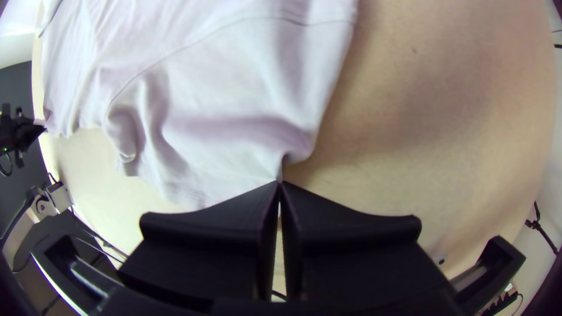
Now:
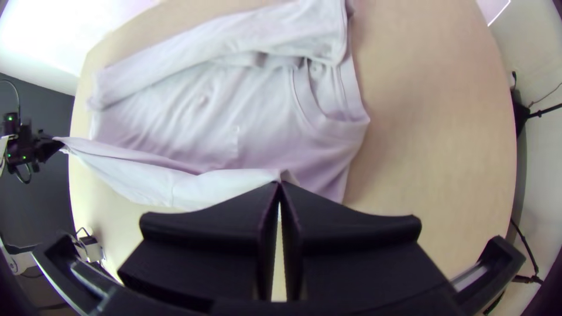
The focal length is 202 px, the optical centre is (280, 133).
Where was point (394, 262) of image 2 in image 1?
on the gripper
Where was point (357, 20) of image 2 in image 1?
out of view
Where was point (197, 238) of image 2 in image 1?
on the gripper
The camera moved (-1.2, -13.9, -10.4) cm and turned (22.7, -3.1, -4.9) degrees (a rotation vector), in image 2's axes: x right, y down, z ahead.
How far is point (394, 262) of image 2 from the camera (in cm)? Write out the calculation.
In image 1: it moves with the camera, so can't triangulate
Estimated depth ≈ 3.2 cm
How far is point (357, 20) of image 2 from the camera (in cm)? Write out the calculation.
In image 1: out of view, so can't triangulate
Estimated depth ≈ 23.4 cm
